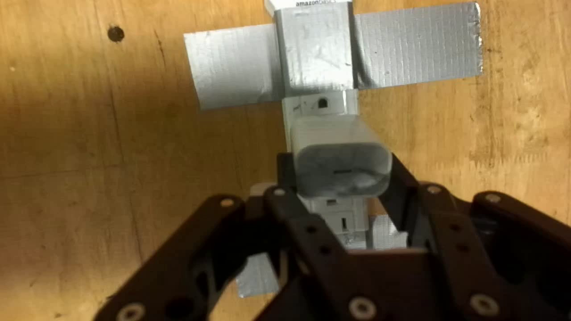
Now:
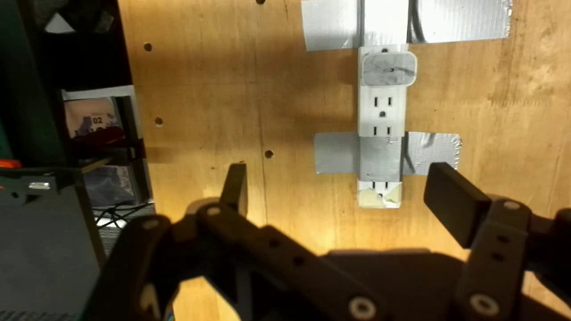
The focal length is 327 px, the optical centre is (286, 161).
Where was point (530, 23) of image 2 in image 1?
[506, 55]
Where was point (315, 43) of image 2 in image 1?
[214, 96]
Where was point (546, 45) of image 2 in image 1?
[530, 81]
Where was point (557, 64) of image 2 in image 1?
[547, 106]
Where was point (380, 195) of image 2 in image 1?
out of view
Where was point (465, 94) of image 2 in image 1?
[439, 154]
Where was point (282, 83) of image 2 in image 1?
[167, 162]
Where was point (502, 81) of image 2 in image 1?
[484, 133]
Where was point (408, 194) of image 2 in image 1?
hidden
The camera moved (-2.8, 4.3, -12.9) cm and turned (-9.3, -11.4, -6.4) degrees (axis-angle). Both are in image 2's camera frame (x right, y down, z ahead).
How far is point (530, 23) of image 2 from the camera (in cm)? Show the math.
In image 1: (506, 55)
Lens distortion: small
Without the rotation = (506, 55) rotated by (9.3, 11.4, 6.4) degrees = (657, 2)
Parallax in x = 657 - 530 = 127 px
Pixels from centre = 657 - 286 = 371 px
Depth = (focal length * move right - pixels from centre * move ahead) / parallax = (327 * (-2.8) - 371 * (-12.9)) / 127 = (-915.6 - (-4785.9)) / 127 = 3870.3 / 127 = 30.5 cm
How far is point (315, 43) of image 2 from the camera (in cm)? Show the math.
In image 1: (214, 96)
Lens distortion: small
Without the rotation = (214, 96) rotated by (9.3, 11.4, 6.4) degrees = (289, 36)
Parallax in x = 289 - 315 = -26 px
Pixels from centre = 289 - 286 = 3 px
Depth = (focal length * move right - pixels from centre * move ahead) / parallax = (327 * (-2.8) - 3 * (-12.9)) / (-26) = (-915.6 - (-38.7)) / (-26) = -876.9 / (-26) = 33.7 cm
